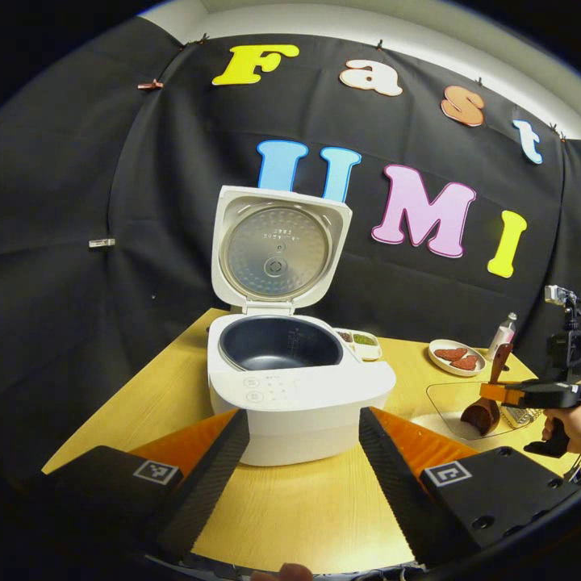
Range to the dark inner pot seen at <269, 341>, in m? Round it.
0.51 metres.
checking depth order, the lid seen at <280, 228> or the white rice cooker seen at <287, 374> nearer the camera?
The white rice cooker.
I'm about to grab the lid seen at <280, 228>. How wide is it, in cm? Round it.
23 centimetres.
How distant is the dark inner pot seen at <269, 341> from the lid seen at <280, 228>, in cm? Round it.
25 centimetres.
